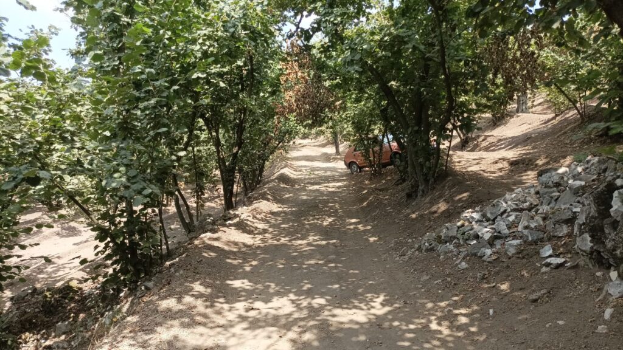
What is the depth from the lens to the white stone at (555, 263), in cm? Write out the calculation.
Edge pixels: (541, 263), (565, 263)
Physical size across the view ≈ 26.0 cm
Size in pixels = 565 - 541 = 24 px
Focal length ≈ 360 px
Depth = focal length × physical size / size in pixels = 360 × 26.0 / 24 = 390.0 cm
